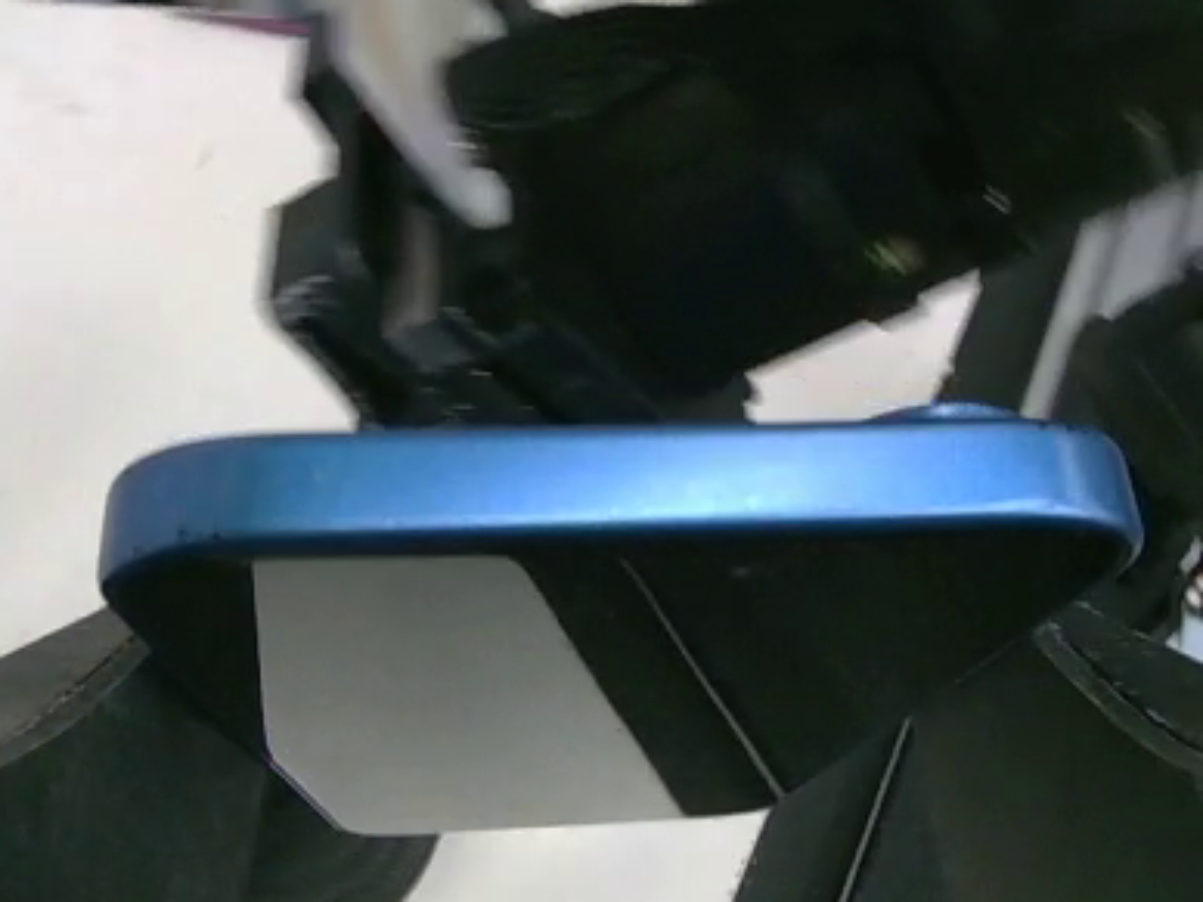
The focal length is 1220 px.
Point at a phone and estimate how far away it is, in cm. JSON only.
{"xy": [609, 509], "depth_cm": 7.8}
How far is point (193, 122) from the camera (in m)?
0.562
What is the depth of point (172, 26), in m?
0.591
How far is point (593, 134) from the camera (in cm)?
16.5
